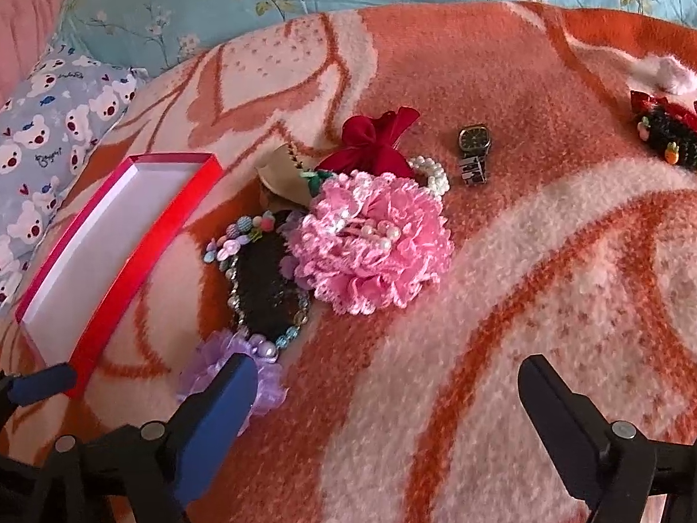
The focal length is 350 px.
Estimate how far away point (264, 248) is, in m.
0.25
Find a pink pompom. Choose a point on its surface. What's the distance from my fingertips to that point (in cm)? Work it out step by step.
Where the fingertips would meet: pixel (389, 356), depth ≈ 12.9 cm
Pink pompom: pixel (352, 270), depth ≈ 19.2 cm
Forward = object depth - fingertip depth = 19.2 - 12.9 = 6.3 cm
Right of the fingertips ≈ -2.0 cm
Down from the fingertips ≈ -3.0 cm
Total distance = √(forward² + right² + down²) = √(6.3² + (-2.0)² + (-3.0)²) = 7.3 cm
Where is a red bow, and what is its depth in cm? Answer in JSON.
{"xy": [368, 139], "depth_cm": 31.2}
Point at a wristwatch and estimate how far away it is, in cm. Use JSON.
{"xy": [473, 139], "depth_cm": 28.4}
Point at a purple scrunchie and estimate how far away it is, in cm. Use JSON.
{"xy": [215, 351], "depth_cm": 18.7}
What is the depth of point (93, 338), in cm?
21.9
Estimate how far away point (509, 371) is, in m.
0.15
